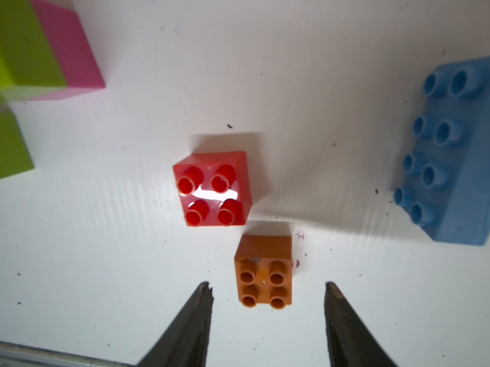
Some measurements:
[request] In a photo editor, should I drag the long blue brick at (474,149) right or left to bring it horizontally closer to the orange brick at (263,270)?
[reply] left
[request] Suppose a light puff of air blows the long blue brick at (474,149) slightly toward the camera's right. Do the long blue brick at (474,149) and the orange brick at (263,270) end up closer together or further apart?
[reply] further apart
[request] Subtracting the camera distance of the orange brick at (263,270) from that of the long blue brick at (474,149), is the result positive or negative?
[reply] negative
